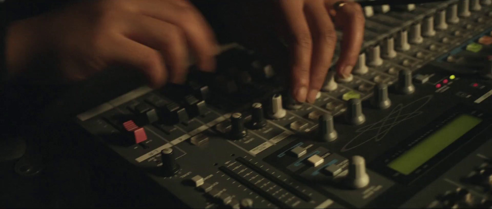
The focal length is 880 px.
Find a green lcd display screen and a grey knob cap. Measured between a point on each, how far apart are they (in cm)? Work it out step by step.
Green lcd display screen: at (434, 144), depth ≈ 50.2 cm
Grey knob cap: at (358, 173), depth ≈ 46.3 cm
Gap in the image plane ≈ 5.0 cm
Depth gap = 50.2 - 46.3 = 3.9 cm
Straight-line distance = sqrt(gap in the image plane^2 + depth gap^2) = sqrt(5.0^2 + 3.9^2) = 6.3 cm
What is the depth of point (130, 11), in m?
0.52
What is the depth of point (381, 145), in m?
0.50
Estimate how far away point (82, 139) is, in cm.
54.5
